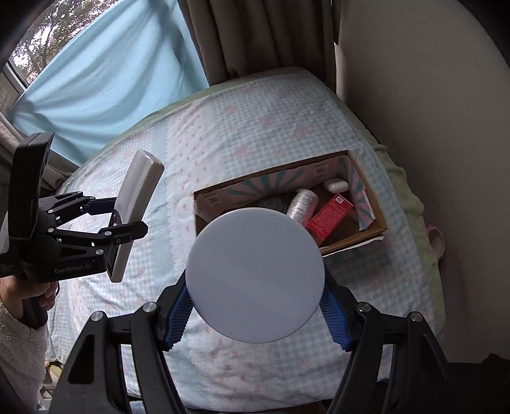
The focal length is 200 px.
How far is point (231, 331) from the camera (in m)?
0.086
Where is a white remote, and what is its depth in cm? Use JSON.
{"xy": [144, 173], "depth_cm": 16.1}
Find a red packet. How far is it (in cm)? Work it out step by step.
Pixel: (323, 223)
Edge pixels: (319, 210), (336, 226)
Span in the image = √((336 − 319)² + (226 − 210)²) = 23 px
Actual span ≈ 4.2 cm
Distance from the camera = focal length × actual span ÷ span in the image = 200 × 4.2 ÷ 23 = 36.5 cm
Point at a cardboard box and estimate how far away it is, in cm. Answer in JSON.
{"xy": [363, 224], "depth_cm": 34.0}
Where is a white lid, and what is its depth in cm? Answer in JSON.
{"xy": [255, 266], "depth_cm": 8.7}
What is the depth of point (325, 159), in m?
0.342
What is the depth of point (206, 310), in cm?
8.8
